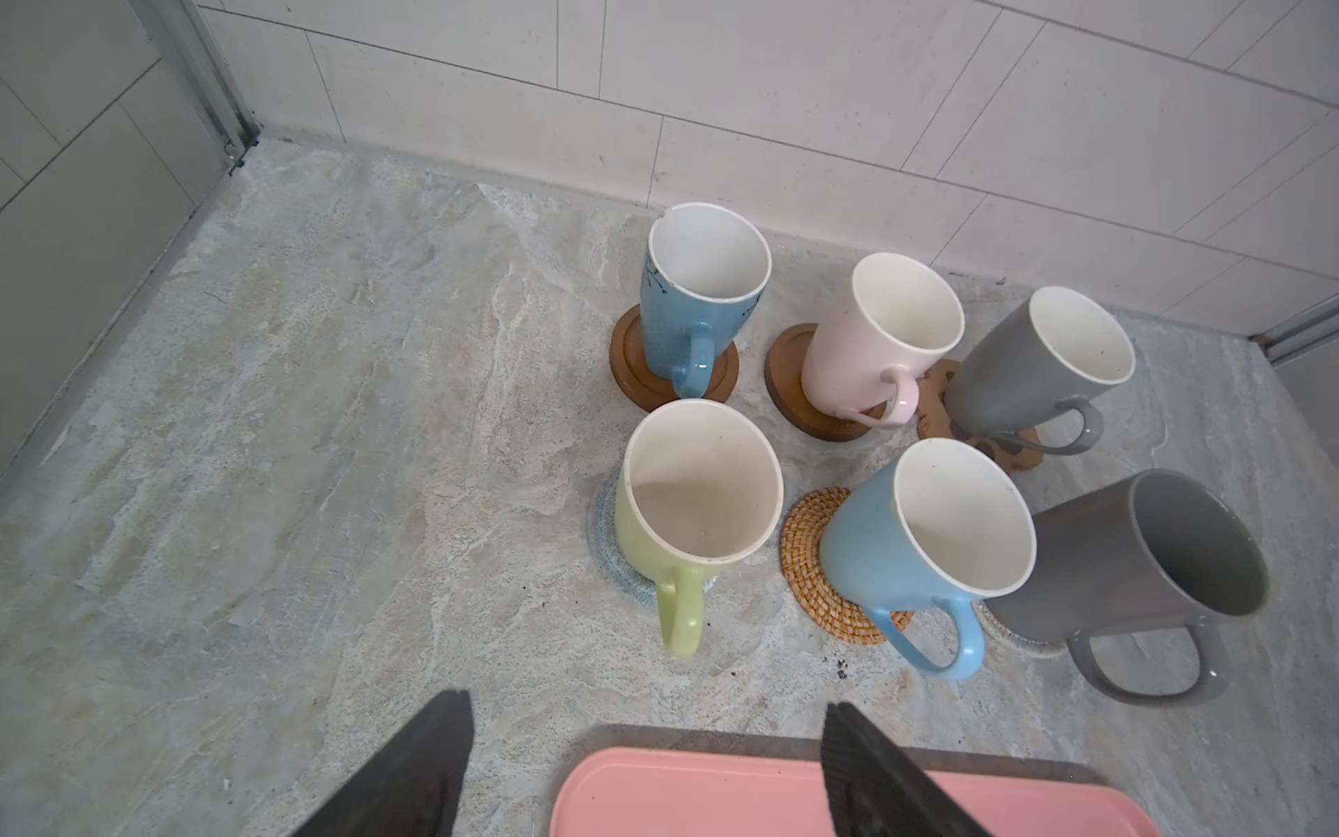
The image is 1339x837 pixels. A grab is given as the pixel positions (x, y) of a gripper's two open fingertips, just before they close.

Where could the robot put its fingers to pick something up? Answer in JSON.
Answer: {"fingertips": [[607, 470], [750, 572]]}

